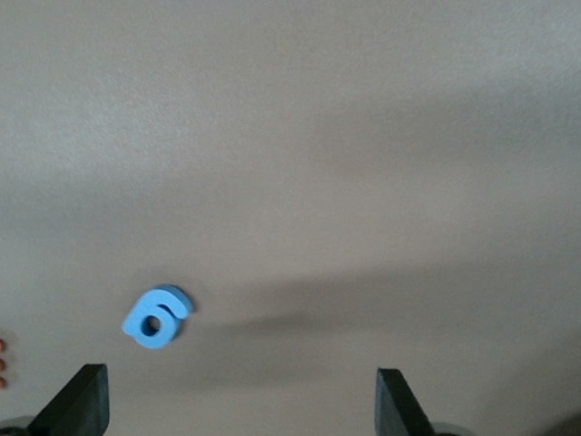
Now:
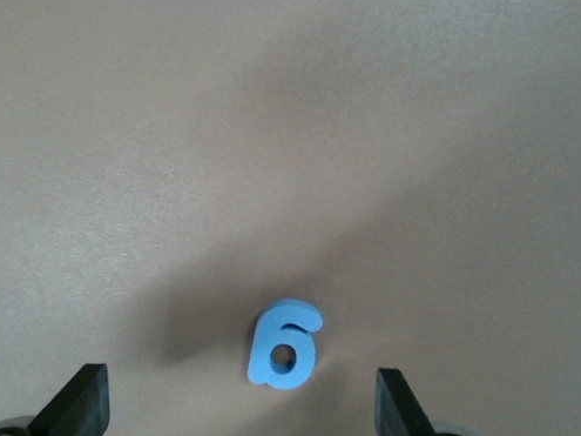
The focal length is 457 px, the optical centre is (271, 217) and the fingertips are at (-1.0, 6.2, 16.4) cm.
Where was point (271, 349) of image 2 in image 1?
[144, 317]
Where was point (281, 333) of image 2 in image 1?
[155, 308]
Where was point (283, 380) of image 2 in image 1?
[146, 340]
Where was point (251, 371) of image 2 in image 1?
[125, 325]
